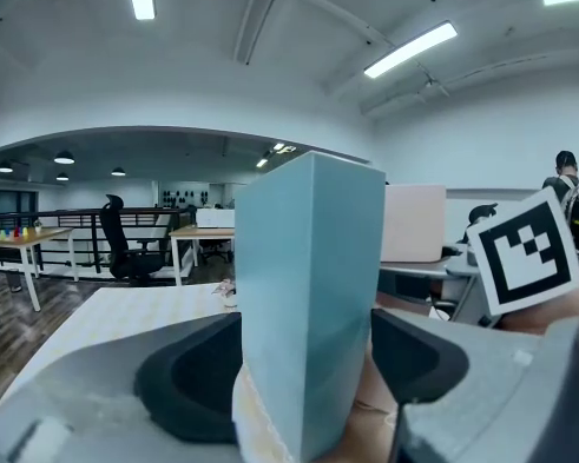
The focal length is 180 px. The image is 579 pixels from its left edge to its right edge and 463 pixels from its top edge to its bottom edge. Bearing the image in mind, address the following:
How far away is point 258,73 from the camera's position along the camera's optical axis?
7.339 feet

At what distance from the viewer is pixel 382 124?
9.819ft

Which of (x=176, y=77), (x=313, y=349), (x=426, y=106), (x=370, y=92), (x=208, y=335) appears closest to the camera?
(x=208, y=335)

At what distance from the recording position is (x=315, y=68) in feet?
7.617

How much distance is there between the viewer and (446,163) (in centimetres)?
202.0

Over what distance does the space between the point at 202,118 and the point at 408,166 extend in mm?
3394

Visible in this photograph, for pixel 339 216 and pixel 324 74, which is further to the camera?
pixel 324 74

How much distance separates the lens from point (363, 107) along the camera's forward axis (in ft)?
9.715

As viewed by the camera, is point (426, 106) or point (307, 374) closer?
point (307, 374)

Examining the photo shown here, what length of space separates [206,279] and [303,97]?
10.778ft

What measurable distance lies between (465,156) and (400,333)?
3178mm

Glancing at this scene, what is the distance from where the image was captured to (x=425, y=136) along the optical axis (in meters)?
2.249

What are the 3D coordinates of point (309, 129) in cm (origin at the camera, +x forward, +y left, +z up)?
(271.1, -31.7, 172.7)

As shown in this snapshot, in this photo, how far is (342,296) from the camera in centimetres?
9.3

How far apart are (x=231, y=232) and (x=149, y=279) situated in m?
1.249

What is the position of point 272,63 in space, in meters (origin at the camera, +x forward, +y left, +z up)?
(2.223, 0.325, 2.734)

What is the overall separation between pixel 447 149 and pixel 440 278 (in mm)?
3211

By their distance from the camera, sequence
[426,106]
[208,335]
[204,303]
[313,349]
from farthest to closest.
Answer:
1. [426,106]
2. [204,303]
3. [313,349]
4. [208,335]

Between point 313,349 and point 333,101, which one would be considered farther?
point 333,101

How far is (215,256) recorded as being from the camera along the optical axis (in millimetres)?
3519

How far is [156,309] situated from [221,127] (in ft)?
8.275

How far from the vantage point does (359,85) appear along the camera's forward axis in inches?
96.90

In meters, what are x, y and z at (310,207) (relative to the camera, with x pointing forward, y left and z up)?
(0.079, -0.010, 0.011)
